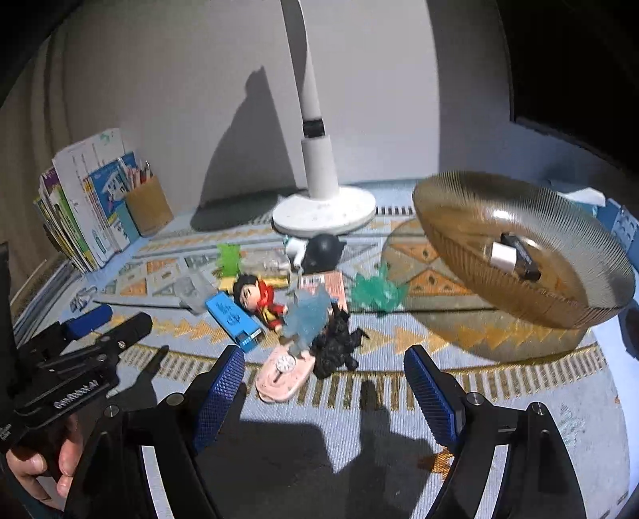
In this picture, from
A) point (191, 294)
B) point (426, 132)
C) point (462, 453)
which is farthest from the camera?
point (426, 132)

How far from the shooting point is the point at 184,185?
46.2 centimetres

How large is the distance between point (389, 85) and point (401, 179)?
0.174 m

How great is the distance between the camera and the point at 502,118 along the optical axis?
0.899 feet

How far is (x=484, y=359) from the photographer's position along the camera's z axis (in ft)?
0.490

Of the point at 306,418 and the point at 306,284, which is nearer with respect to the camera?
the point at 306,418

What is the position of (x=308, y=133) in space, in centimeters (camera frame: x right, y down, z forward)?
(-2.0, -21.9, 31.3)

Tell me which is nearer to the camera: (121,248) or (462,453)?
(462,453)

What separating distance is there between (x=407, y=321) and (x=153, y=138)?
0.605m

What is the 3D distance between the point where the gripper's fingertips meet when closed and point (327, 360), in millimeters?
32

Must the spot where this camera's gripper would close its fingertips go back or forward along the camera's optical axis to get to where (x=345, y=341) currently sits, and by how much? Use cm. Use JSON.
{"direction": "forward", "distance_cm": 3.5}

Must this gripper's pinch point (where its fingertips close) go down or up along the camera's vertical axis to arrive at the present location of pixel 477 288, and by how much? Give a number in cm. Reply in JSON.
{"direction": "up", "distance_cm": 3.3}

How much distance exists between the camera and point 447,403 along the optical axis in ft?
0.224

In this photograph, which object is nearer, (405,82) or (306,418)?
(306,418)

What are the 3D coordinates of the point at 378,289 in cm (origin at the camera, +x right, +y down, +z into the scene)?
(4.7, 0.6, 20.6)

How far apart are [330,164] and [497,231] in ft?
0.856

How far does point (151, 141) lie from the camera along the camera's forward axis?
389mm

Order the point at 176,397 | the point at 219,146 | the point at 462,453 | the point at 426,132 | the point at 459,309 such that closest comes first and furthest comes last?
the point at 462,453, the point at 176,397, the point at 459,309, the point at 426,132, the point at 219,146

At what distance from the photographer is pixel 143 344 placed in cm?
20.8

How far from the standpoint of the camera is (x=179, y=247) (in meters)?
0.374

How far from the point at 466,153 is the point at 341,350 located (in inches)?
16.17

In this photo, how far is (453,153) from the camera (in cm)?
34.8

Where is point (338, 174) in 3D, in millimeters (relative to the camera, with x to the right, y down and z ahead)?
(29, -196, 414)

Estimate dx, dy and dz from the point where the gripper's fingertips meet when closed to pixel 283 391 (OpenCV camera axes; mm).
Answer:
(-27, 36, 22)

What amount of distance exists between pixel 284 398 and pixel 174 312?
0.175m

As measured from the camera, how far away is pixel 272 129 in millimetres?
374

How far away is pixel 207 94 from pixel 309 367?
1.620 ft
